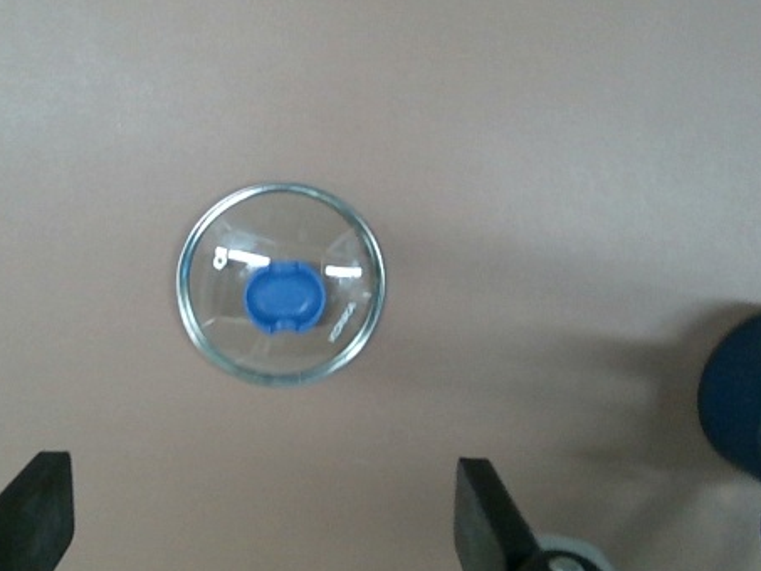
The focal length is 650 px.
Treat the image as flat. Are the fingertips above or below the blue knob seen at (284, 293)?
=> below
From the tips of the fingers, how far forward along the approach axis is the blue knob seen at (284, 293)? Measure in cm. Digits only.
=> 33.1
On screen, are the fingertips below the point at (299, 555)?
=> no
